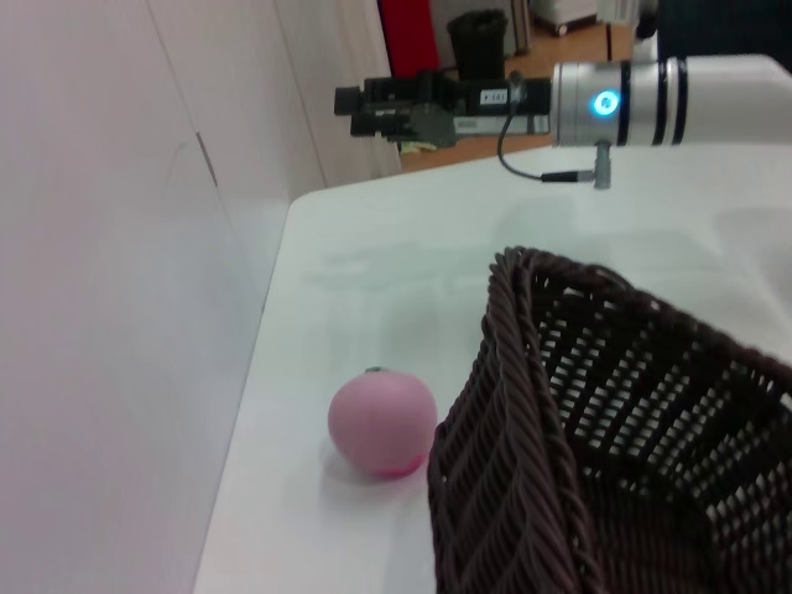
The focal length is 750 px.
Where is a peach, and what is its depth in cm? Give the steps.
Location: (381, 426)
Endpoints: (370, 477), (392, 370)
Apparent size = √((392 - 370)² + (477 - 370)²) = 109 px
Actual size ≈ 6.5 cm
Distance = focal length · actual size / apparent size = 750 · 6.5 / 109 = 44.7 cm
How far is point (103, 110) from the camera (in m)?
0.402
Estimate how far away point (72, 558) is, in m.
0.309
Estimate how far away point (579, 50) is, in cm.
256.1
